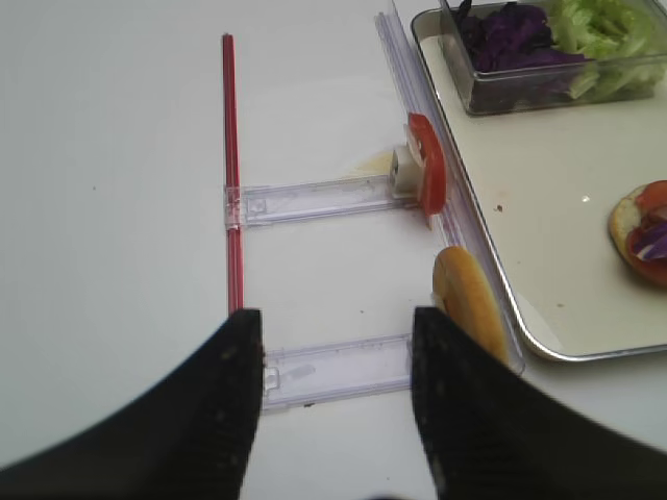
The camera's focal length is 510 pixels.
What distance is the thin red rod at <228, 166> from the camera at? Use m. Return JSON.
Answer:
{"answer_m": 0.433}
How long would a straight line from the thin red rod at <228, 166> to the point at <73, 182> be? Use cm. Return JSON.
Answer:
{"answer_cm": 12.8}
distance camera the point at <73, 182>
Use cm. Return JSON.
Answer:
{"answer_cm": 42.7}
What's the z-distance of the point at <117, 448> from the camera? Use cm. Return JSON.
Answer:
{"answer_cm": 6.4}
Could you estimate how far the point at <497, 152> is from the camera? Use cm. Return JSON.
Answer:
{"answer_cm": 43.4}
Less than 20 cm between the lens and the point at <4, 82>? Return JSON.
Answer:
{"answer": false}
